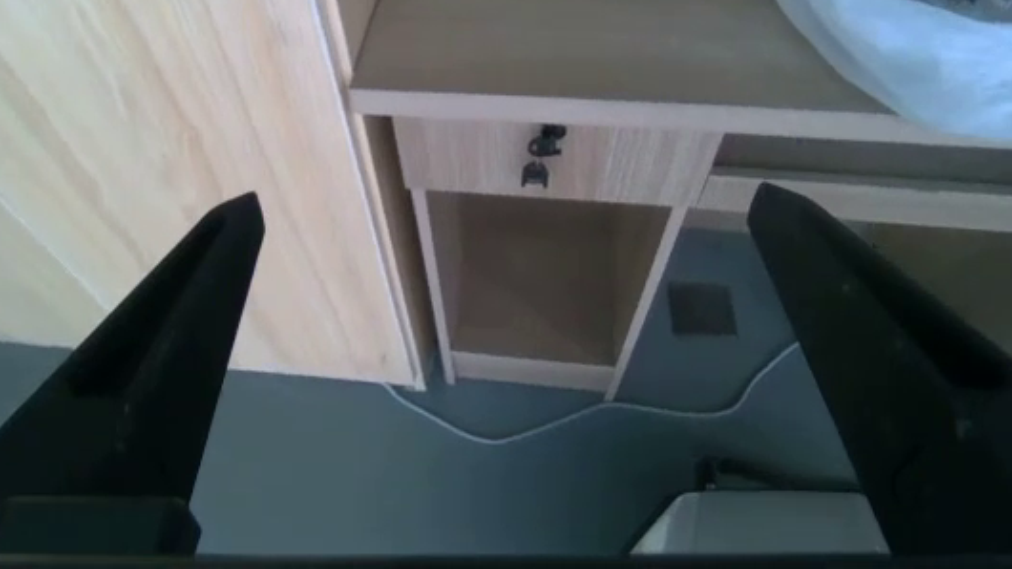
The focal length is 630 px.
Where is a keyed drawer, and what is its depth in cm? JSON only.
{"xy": [604, 165], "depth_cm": 56.8}
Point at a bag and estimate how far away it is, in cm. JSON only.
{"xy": [955, 69], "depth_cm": 42.9}
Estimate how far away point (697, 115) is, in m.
0.489
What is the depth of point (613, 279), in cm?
103.0
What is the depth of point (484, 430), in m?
1.045
